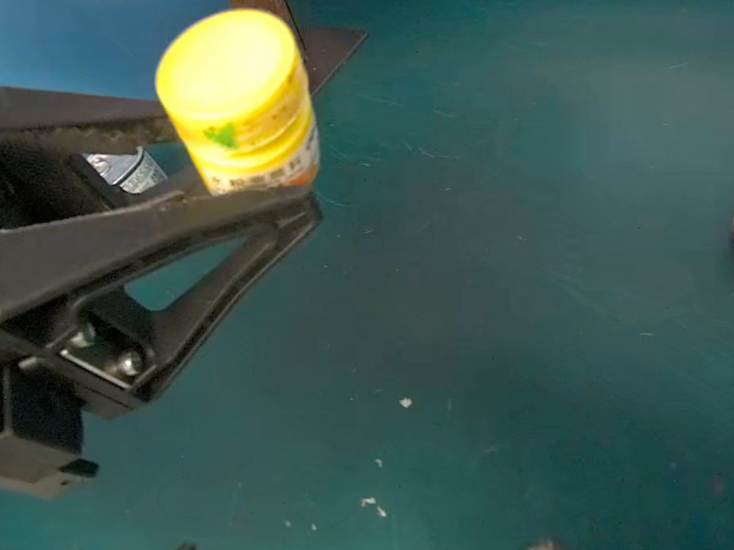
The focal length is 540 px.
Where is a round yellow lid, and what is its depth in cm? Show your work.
Location: (225, 68)
Endpoints: (156, 84), (296, 49)
Apparent span = sqrt((296 - 156)**2 + (84 - 49)**2) = 144 px
Real span ~ 3.4 cm
Depth = focal length * real span / apparent span = 540 * 3.4 / 144 = 12.8 cm
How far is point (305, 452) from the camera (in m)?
0.35
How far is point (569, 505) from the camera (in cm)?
28.6
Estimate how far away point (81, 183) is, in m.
0.15
